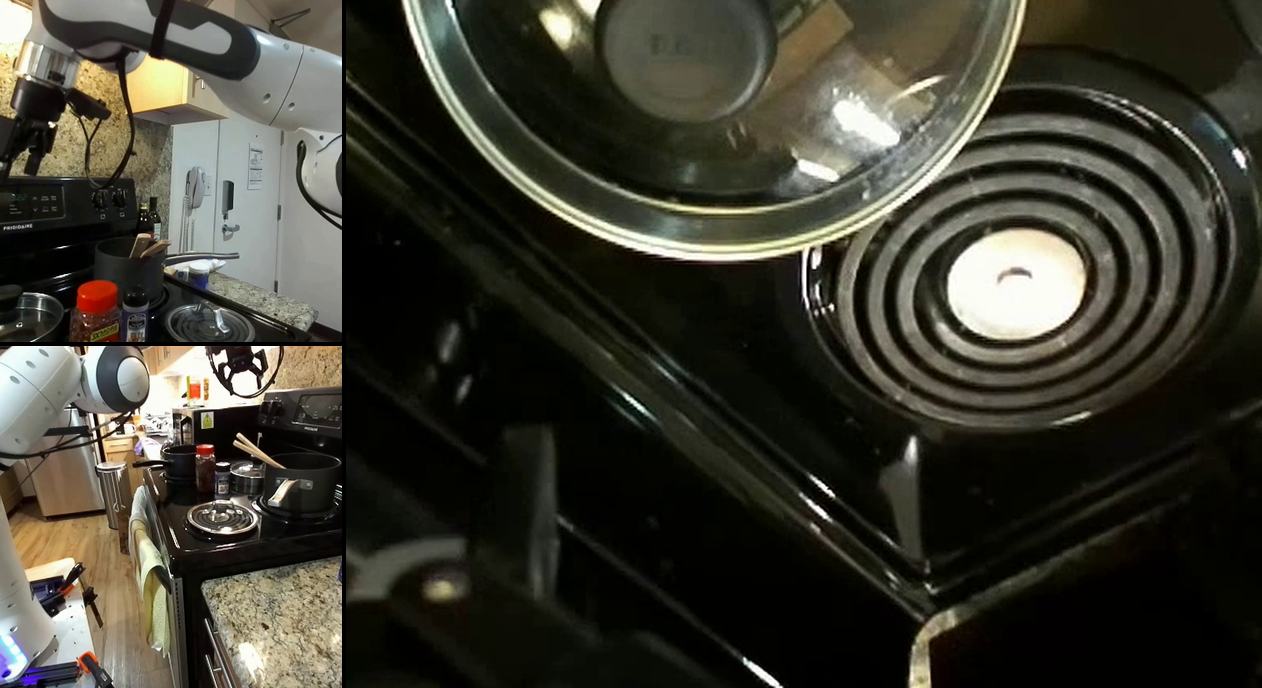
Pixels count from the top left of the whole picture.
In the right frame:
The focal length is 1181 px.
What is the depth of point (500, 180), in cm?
47.5
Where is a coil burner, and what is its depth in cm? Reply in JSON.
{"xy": [1016, 284], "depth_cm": 46.3}
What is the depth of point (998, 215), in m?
0.45
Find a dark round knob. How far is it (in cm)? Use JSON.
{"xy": [688, 44], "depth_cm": 34.4}
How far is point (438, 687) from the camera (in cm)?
10.6
